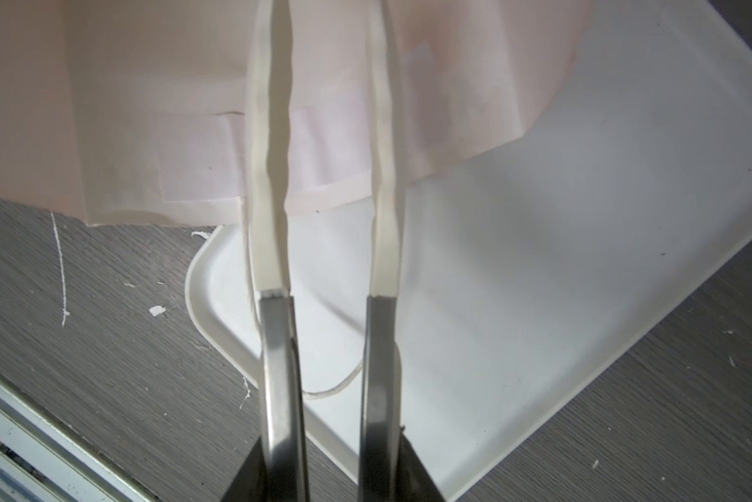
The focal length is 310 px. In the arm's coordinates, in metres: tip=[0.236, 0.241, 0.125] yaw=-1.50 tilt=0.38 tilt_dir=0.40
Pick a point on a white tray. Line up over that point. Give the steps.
White tray: at (566, 236)
Where the gripper would land: (329, 447)
Error right in the image ≈ 0.126 m
Error up in the image ≈ 0.058 m
Image right, in the arm's axes = (cos(yaw), sin(yaw)) = (cos(-1.50), sin(-1.50)) = (0.071, -0.997)
Image up, in the arm's axes = (-sin(yaw), cos(yaw)) = (0.997, 0.071)
Move = error right × image right + error up × image up = 0.126 × (0.071, -0.997) + 0.058 × (0.997, 0.071) = (0.067, -0.122) m
Goal = tip + move = (0.236, 0.241) + (0.067, -0.122) = (0.303, 0.119) m
Length of the move = √(0.067² + (-0.122)²) = 0.139 m
Lined up already (within 0.02 m)? 0.139 ≥ 0.02, so no
